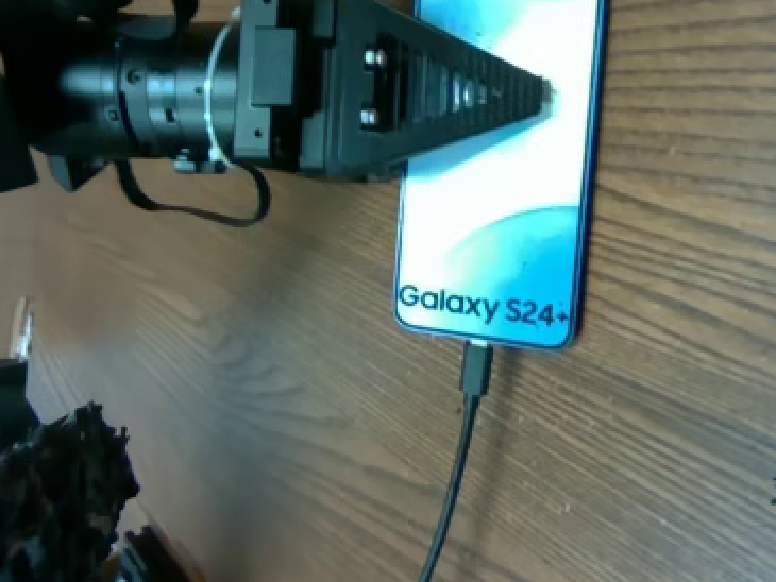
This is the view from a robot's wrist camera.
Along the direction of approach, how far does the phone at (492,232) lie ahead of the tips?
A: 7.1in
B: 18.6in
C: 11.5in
A
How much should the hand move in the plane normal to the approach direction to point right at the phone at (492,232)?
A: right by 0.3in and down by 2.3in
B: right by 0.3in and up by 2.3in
A
